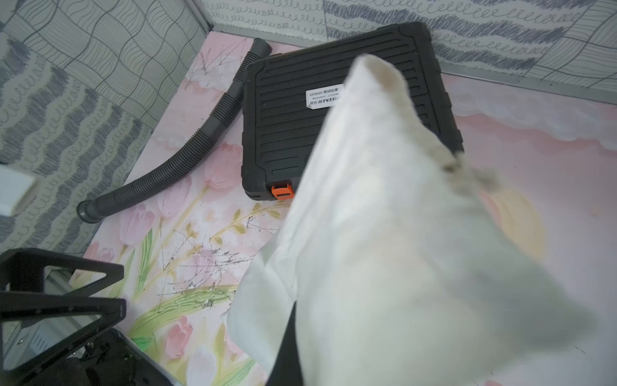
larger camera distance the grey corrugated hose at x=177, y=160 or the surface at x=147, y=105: surface at x=147, y=105
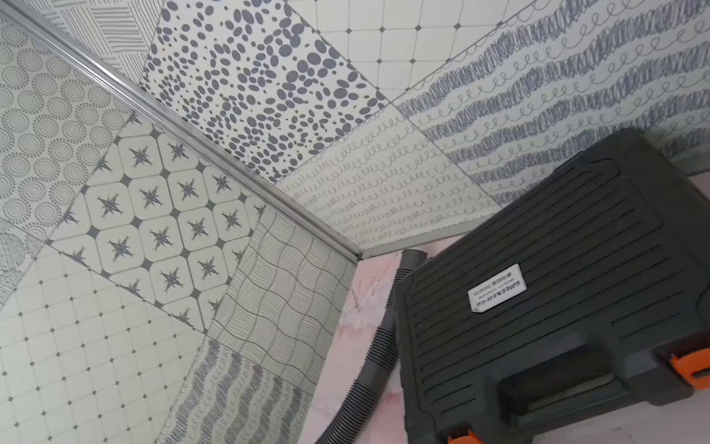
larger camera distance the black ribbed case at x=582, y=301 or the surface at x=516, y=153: surface at x=516, y=153
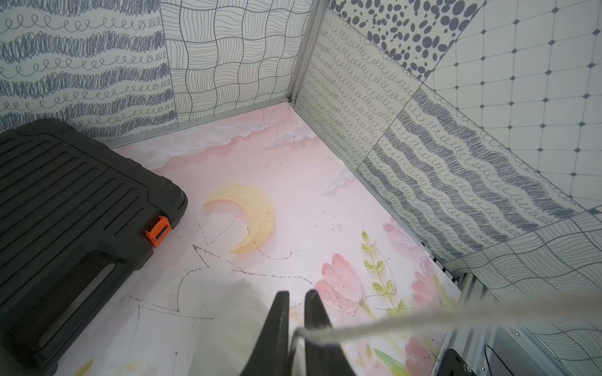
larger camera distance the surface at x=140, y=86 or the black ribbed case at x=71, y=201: surface at x=140, y=86
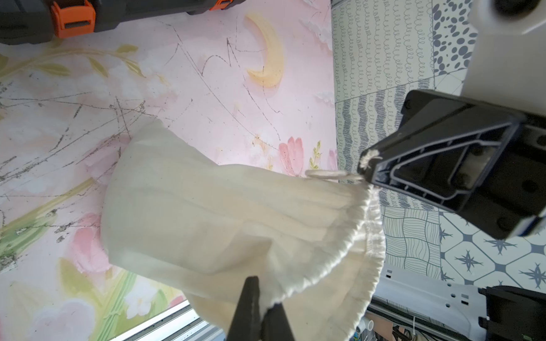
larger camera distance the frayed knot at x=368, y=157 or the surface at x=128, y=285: surface at x=128, y=285
